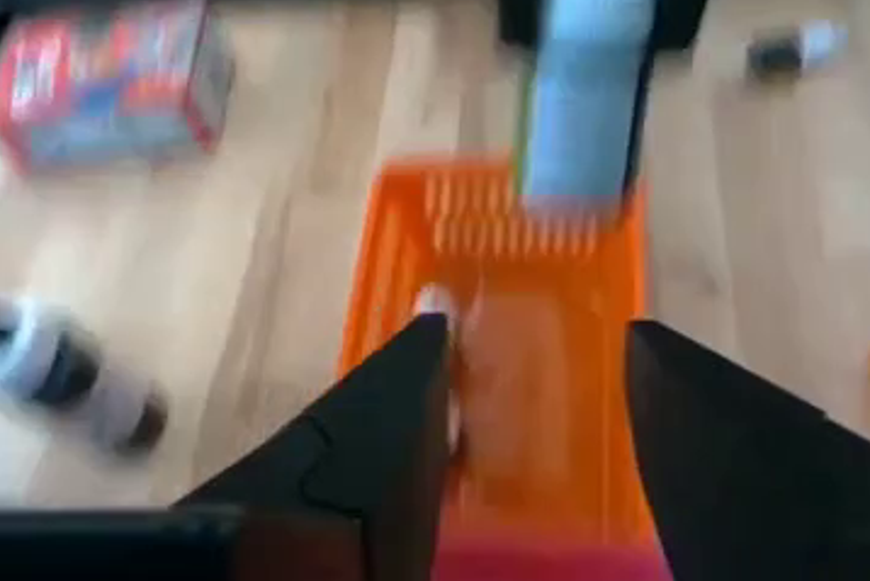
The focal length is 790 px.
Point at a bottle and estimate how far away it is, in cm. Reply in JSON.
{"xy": [35, 360], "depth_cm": 27.7}
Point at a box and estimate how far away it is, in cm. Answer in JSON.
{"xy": [110, 91], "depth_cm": 41.9}
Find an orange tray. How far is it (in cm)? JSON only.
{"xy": [543, 275], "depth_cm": 36.4}
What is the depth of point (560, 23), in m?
0.102
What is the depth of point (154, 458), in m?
0.343
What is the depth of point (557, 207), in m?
0.115
